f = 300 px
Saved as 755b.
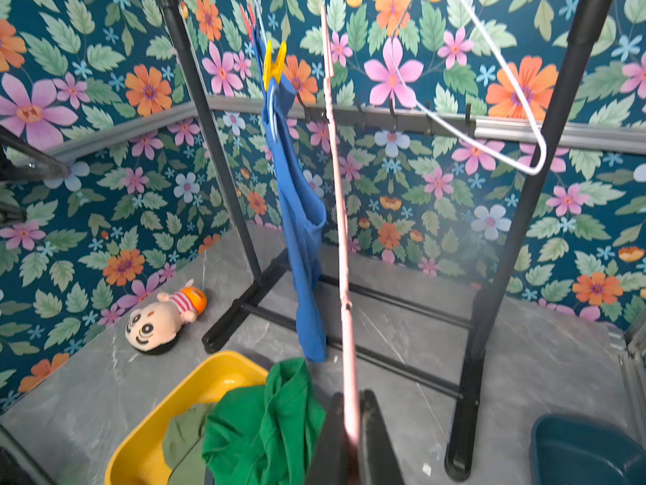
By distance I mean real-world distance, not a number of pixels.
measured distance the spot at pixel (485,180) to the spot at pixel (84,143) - 89cm.
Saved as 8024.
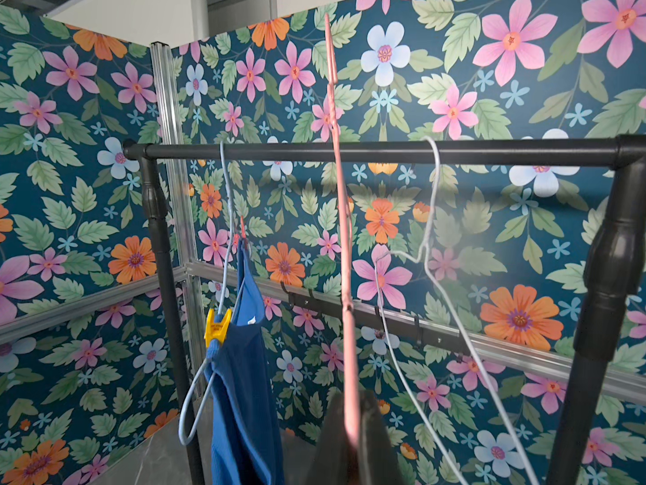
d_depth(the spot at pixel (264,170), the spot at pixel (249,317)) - 26cm.
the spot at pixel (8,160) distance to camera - 60cm.
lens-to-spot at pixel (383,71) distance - 50cm.
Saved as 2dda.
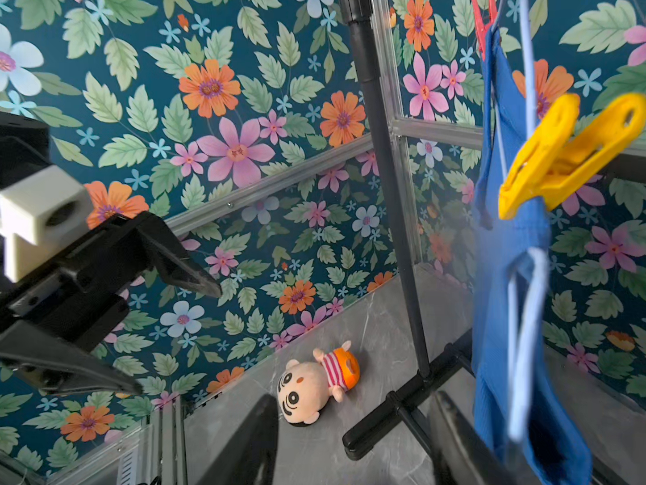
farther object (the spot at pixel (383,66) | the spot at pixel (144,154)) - The spot at pixel (383,66).
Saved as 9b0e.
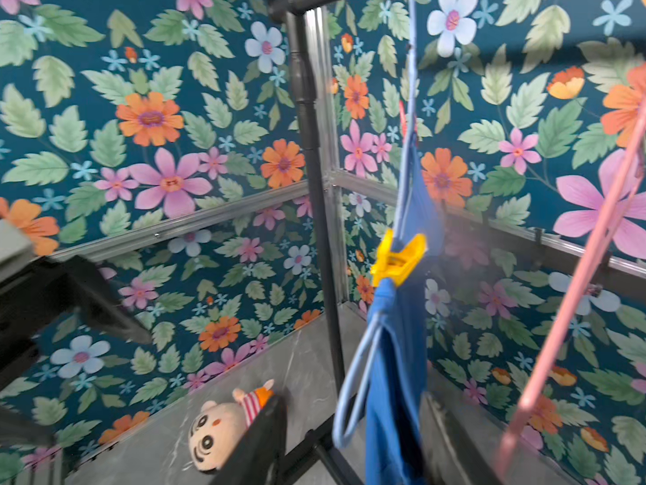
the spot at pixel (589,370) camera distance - 44cm.
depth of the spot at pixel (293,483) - 56cm.
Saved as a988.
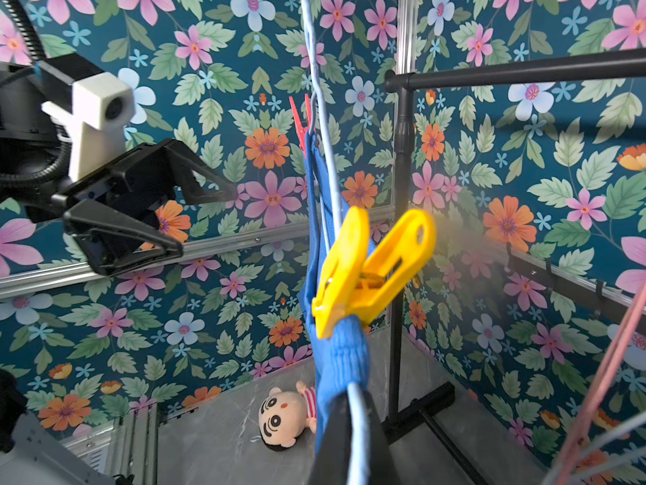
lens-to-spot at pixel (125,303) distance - 71cm.
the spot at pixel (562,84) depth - 45cm.
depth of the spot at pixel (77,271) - 62cm.
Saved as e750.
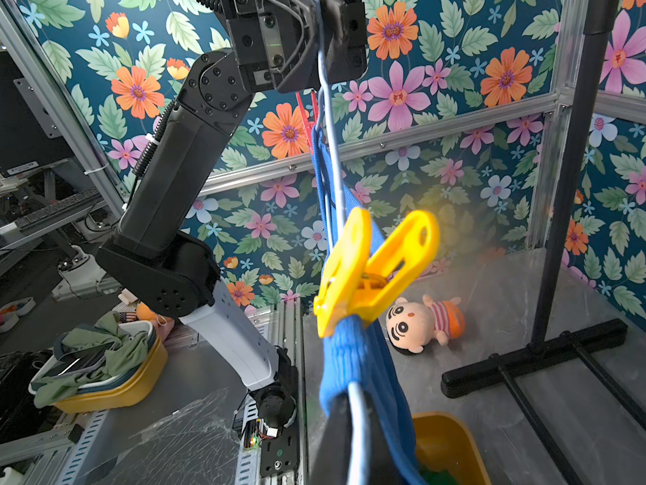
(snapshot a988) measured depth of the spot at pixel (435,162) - 74cm.
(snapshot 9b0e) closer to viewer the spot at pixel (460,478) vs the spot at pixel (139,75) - The spot at pixel (460,478).
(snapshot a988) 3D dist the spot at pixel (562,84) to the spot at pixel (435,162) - 31cm.
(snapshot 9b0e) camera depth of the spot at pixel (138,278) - 66cm.
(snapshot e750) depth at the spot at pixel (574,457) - 45cm.
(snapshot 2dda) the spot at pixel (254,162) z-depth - 65cm.
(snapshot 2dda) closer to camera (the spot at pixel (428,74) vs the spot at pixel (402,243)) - The spot at pixel (402,243).
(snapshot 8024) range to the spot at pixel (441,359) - 57cm.
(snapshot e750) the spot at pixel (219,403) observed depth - 70cm.
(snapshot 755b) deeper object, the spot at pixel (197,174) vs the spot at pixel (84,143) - The spot at pixel (197,174).
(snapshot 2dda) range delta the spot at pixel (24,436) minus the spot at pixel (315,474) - 13cm.
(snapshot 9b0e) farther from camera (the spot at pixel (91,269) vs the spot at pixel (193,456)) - The spot at pixel (193,456).
